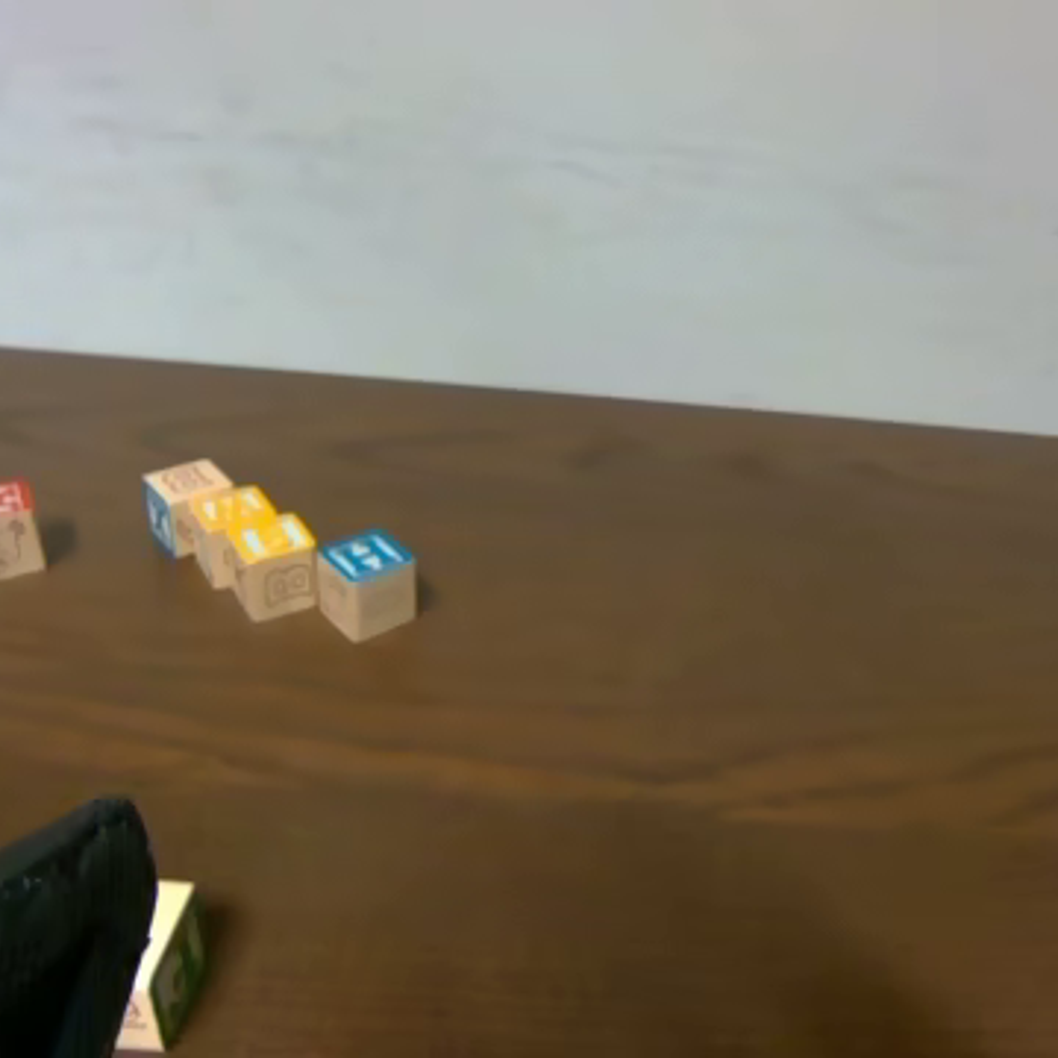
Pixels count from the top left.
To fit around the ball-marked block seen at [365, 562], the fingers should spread 41 millimetres.
